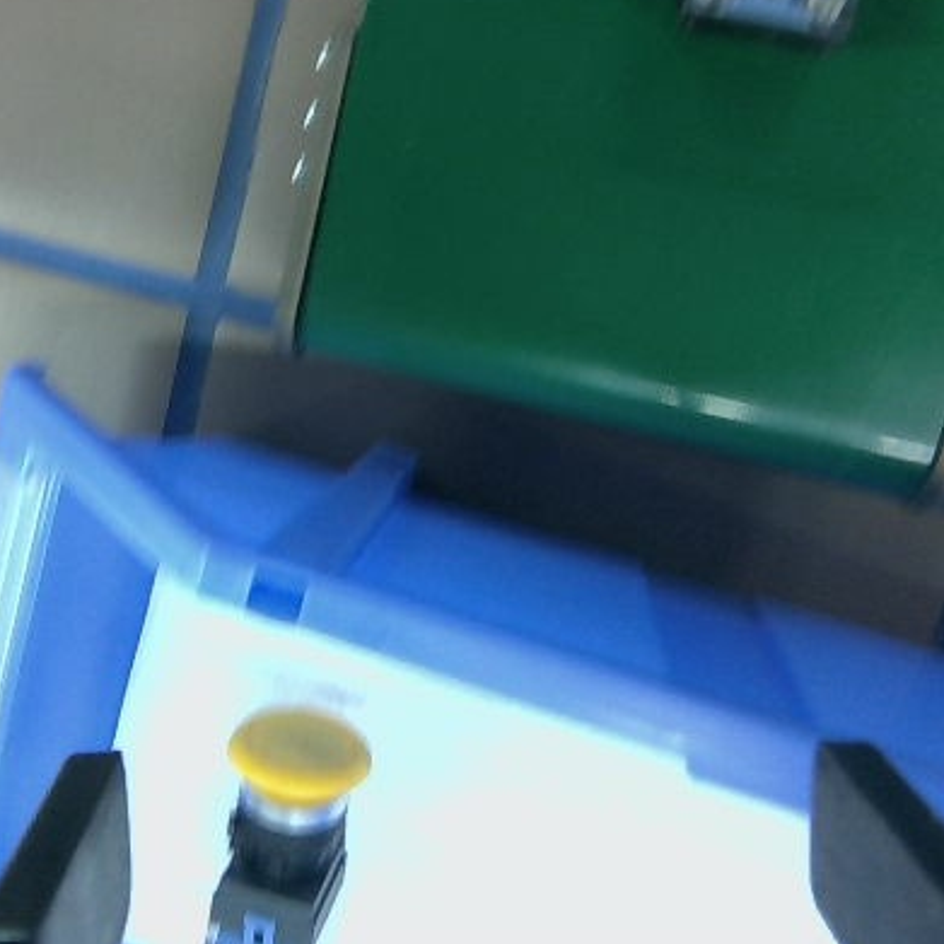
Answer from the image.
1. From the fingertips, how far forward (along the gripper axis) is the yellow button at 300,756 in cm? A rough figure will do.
15
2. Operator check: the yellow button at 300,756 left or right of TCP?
left
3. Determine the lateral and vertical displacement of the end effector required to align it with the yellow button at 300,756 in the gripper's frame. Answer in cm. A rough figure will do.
3 left, 7 down
